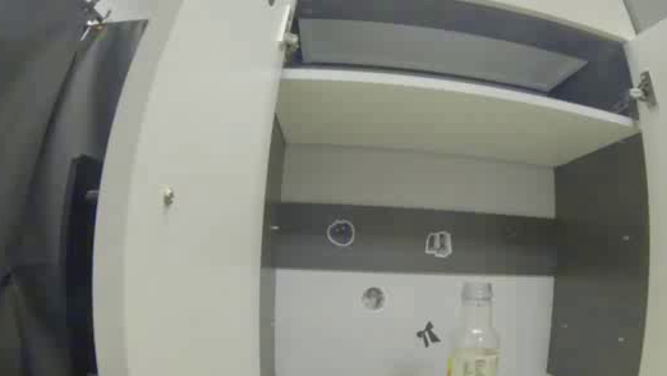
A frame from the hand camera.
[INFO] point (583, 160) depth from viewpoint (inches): 24.3
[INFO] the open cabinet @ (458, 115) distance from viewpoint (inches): 21.4
